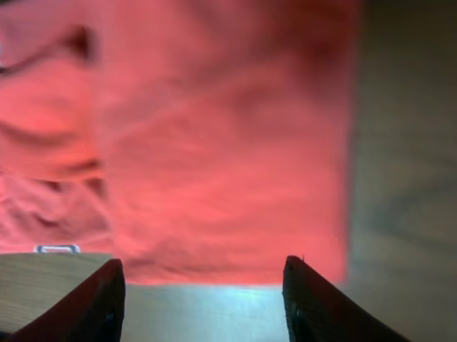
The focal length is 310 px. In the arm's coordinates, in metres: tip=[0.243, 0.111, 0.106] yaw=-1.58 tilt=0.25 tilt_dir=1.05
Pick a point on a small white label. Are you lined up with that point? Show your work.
Small white label: at (56, 249)
Spot straight below the gripper: (237, 184)
Gap right in the picture ≈ -0.147 m
Gap up in the picture ≈ -0.077 m
Picture right, in the arm's axes = (cos(yaw), sin(yaw)) = (cos(-1.58), sin(-1.58)) = (-0.009, -1.000)
Picture up, in the arm's axes = (-sin(yaw), cos(yaw)) = (1.000, -0.009)
Move = gap right × picture right + gap up × picture up = -0.147 × (-0.009, -1.000) + (-0.077) × (1.000, -0.009) = (-0.076, 0.148) m
New position = tip + move = (0.243, 0.111) + (-0.076, 0.148) = (0.167, 0.259) m
Distance to move = √((-0.076)² + 0.148²) = 0.166 m
Lined up (within 0.02 m)? 0.166 ≥ 0.02, so no
